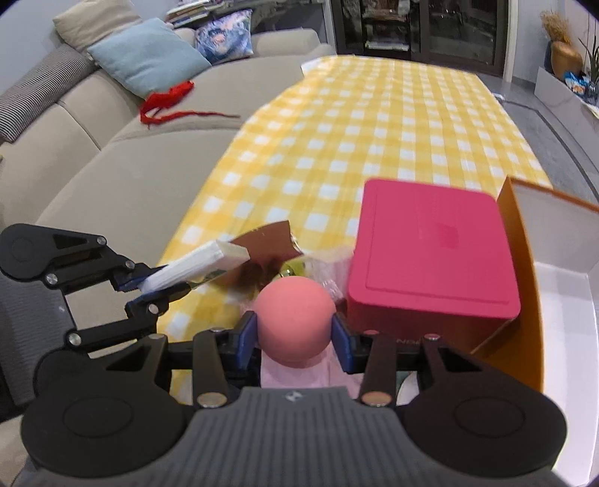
The straight-line distance between the pack at <198, 262> and the point at <359, 244> is 10.3 cm.
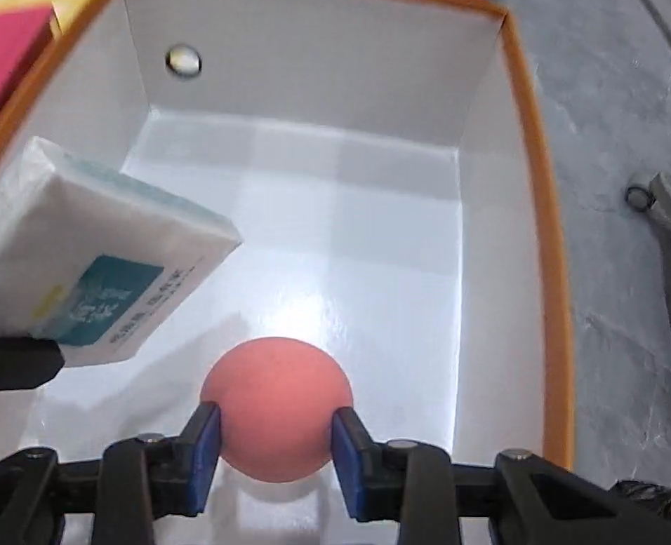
The straight-line distance between the pink ball at <276, 408> and the white box at <483, 54> is 20.8 cm.
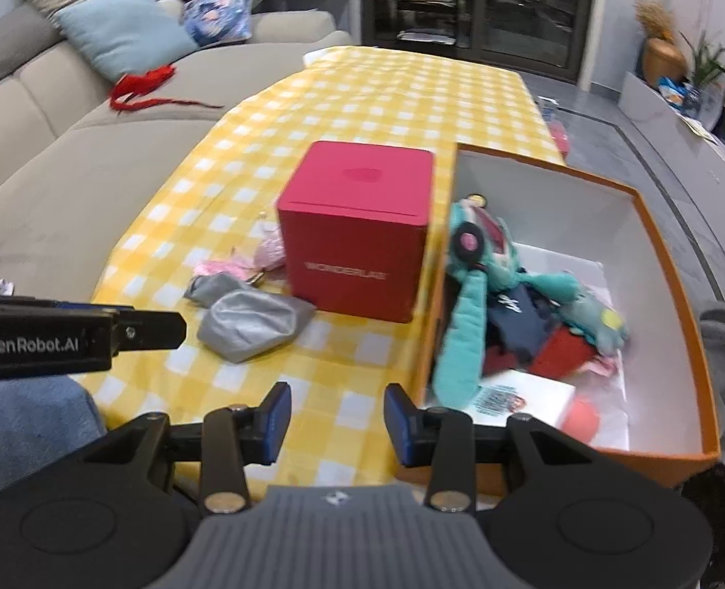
The straight-line distance between the point at <166, 339> and the teal plush toy at <473, 309> is 21.4 cm.
